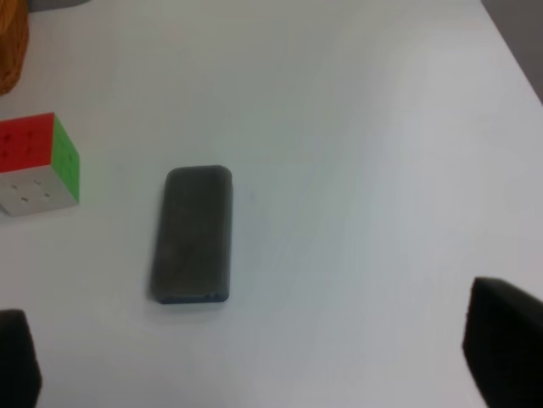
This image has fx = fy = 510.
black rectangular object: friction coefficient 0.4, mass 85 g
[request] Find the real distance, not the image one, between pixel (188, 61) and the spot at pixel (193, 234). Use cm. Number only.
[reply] 19.9
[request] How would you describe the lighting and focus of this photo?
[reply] The lighting is soft and even, and the picture is slightly soft in focus.
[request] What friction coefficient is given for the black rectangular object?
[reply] 0.4
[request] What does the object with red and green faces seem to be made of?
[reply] Plastic
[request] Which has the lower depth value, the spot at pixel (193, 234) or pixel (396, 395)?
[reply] pixel (396, 395)
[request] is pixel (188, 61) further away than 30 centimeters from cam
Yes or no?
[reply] yes
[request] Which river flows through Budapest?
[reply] The Danube
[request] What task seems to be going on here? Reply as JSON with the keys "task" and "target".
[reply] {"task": "moving the gripper toward an object, perhaps to pick it up", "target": "black rectangular block"}
